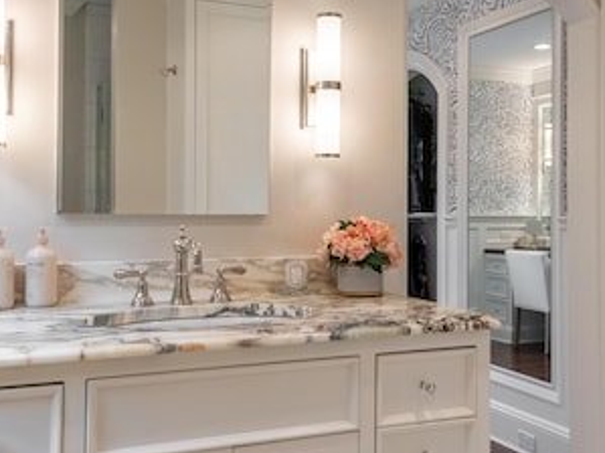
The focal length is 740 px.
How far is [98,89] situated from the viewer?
81.7 inches

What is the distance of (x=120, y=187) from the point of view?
210 cm

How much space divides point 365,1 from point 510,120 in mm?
1921

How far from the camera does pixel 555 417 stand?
3.62 metres

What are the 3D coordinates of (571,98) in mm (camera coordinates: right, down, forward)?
(1116, -533, 3052)

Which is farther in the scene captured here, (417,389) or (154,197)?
(154,197)

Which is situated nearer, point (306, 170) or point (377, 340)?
point (377, 340)

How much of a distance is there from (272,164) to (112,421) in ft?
3.33

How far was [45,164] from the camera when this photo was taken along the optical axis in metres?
2.03

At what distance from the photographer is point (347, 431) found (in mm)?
1736

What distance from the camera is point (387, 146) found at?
244 centimetres

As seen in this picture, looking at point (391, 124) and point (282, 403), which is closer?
point (282, 403)

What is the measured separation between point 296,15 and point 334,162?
0.48 metres

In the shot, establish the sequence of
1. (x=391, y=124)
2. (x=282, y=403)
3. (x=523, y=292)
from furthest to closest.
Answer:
(x=523, y=292) → (x=391, y=124) → (x=282, y=403)

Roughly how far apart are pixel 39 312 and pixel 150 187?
0.47 m

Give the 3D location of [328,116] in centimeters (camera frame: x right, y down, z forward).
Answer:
(8, -34, 230)

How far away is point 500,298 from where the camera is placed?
13.9ft

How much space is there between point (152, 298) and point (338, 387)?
2.14 ft

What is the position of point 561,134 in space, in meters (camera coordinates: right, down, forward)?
(1.22, -0.43, 3.46)

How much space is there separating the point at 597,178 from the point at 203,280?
5.55 feet

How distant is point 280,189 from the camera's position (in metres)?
2.31

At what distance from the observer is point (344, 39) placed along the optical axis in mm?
2371

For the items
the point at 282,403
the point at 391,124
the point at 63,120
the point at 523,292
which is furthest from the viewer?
the point at 523,292
